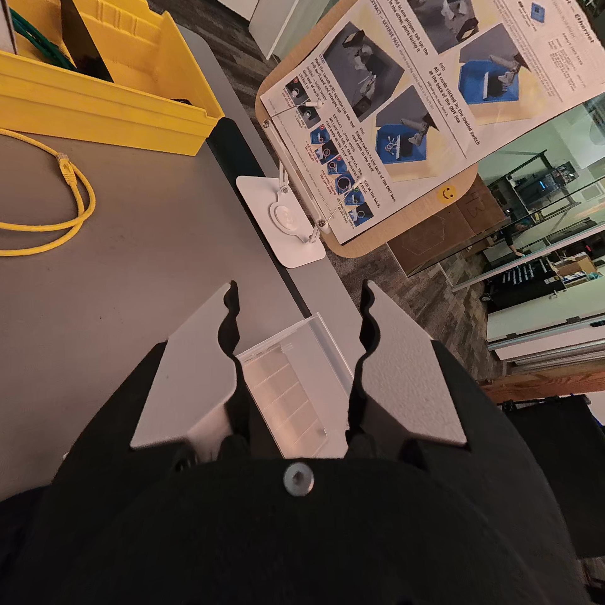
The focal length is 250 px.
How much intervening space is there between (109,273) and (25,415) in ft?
0.53

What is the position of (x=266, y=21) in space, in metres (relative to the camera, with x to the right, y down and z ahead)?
(-0.369, -2.867, 2.593)

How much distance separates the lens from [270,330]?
1.435 ft

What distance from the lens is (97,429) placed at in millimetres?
63

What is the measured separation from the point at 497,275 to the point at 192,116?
6069 millimetres

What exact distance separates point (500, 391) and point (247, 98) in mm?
3516

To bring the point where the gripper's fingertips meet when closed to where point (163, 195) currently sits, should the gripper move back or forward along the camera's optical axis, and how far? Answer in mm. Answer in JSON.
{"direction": "forward", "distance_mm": 251}

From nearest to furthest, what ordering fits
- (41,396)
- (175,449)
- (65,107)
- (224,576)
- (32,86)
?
(224,576)
(175,449)
(41,396)
(32,86)
(65,107)

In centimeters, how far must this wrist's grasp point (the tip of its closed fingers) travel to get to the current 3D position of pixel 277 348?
29.4

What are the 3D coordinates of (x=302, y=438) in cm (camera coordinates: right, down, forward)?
(-0.1, 21.2, 39.4)

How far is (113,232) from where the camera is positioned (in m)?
0.34

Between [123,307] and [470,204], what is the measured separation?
2.69m

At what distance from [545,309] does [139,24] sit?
481.2 cm

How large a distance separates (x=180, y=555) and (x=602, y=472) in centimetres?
99.0

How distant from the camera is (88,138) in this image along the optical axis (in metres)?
0.36

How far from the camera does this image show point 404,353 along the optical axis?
86 millimetres

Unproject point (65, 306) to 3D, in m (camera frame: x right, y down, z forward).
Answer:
(-0.258, 0.005, 0.276)

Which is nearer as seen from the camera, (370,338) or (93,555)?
(93,555)

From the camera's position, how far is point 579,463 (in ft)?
2.02

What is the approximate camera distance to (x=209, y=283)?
398 mm

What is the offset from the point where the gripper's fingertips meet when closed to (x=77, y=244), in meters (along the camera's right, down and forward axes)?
(-0.270, -0.058, 0.152)

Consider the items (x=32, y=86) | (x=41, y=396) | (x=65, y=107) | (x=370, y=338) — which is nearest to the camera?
(x=370, y=338)

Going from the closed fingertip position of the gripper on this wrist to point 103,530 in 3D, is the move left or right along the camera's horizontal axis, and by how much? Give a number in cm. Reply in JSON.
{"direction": "left", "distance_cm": 3.5}

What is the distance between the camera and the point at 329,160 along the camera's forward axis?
0.41 metres

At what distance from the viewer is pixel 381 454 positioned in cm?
7.0

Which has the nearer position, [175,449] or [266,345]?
[175,449]

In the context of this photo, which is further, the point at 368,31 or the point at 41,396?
the point at 368,31
